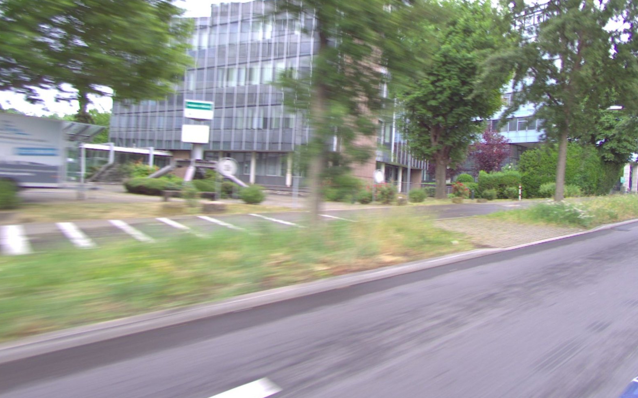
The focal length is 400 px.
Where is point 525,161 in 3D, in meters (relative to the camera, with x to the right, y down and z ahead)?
(19.76, -3.48, 38.29)

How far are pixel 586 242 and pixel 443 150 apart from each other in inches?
584

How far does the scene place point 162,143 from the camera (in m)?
38.6

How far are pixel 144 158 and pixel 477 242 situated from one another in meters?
38.5

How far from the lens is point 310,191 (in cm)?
742

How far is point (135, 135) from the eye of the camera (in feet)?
135

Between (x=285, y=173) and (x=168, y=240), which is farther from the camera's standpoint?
(x=285, y=173)

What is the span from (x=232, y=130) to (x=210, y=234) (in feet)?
95.8

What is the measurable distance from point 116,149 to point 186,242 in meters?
33.6

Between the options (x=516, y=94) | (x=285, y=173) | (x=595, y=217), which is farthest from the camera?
(x=516, y=94)

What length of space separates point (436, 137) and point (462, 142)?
1564 millimetres

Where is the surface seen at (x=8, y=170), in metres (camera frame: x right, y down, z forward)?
(-8.87, -0.78, 11.58)

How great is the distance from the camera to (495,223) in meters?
12.8

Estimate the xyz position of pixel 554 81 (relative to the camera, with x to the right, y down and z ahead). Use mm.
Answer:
(10466, -5035, 17686)

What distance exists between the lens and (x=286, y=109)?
8168 millimetres

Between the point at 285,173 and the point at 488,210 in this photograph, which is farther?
the point at 488,210

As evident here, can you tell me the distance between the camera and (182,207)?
505 inches

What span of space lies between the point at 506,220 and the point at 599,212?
14.7 feet

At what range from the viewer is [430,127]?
24.6m

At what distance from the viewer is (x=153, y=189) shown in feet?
67.4

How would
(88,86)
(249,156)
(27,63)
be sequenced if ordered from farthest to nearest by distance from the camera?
(249,156)
(88,86)
(27,63)

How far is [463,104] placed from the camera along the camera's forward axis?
73.9ft
